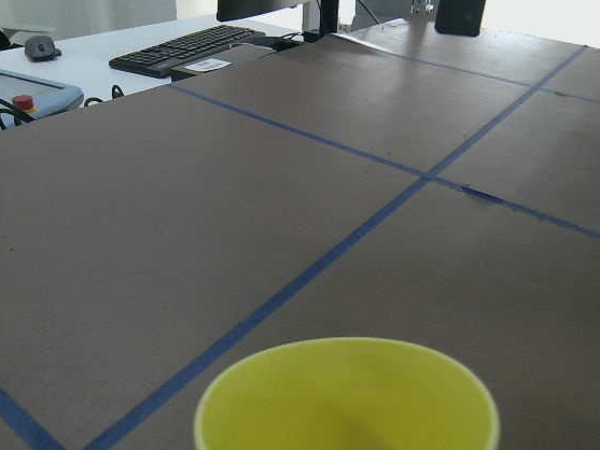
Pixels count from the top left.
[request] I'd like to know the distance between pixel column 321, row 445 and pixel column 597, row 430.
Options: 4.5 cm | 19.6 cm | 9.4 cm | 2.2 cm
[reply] 19.6 cm
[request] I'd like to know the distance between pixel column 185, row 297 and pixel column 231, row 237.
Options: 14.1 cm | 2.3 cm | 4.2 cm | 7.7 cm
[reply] 7.7 cm
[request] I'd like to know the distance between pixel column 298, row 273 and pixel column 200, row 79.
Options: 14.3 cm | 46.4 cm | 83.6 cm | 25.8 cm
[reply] 46.4 cm
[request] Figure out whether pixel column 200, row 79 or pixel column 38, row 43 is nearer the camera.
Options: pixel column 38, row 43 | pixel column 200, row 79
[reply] pixel column 200, row 79
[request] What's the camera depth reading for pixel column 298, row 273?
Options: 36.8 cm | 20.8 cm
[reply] 36.8 cm
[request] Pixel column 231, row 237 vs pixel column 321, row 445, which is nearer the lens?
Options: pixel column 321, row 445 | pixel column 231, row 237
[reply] pixel column 321, row 445
